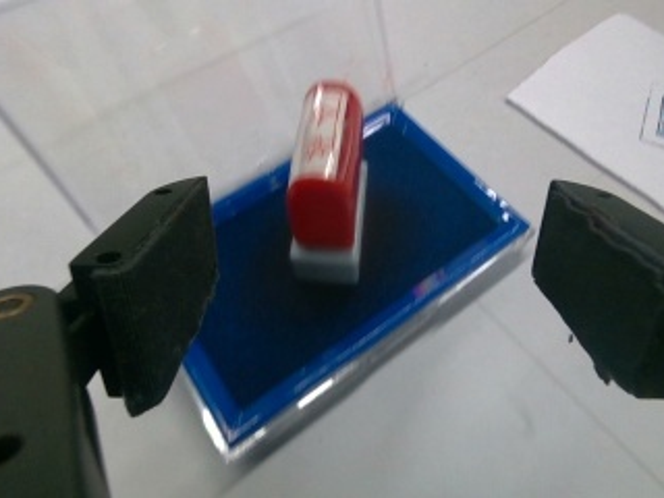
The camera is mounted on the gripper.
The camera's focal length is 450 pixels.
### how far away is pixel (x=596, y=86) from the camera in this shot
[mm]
224

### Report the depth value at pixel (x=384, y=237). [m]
0.172

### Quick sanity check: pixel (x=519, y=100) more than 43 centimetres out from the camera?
No

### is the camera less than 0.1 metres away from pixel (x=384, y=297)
No

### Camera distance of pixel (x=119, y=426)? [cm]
15.6

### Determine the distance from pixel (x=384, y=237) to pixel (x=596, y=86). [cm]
14.9

